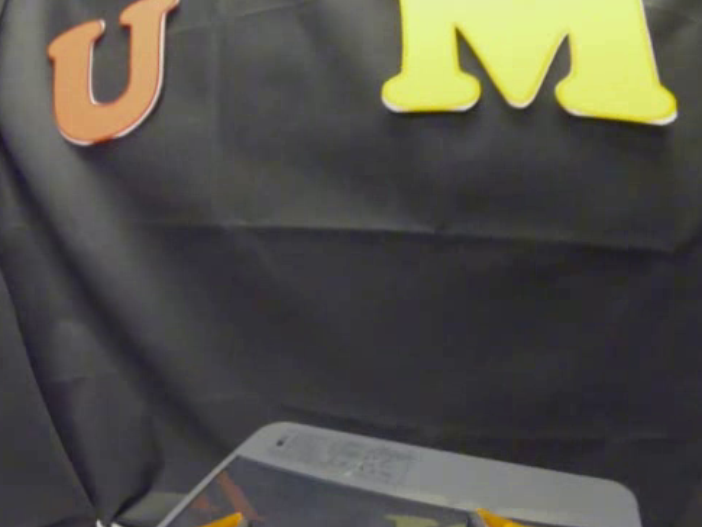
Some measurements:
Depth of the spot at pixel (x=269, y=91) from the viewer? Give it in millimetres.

Roughly 598 mm

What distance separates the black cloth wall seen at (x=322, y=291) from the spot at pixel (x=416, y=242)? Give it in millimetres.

Roughly 153 mm

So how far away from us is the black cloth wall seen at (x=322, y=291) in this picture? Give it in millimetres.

Roughly 640 mm

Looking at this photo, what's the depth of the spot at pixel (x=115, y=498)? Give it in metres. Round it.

Roughly 0.78 m

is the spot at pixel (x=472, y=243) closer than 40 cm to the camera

No

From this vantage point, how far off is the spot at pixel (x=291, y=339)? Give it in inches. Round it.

Roughly 26 in

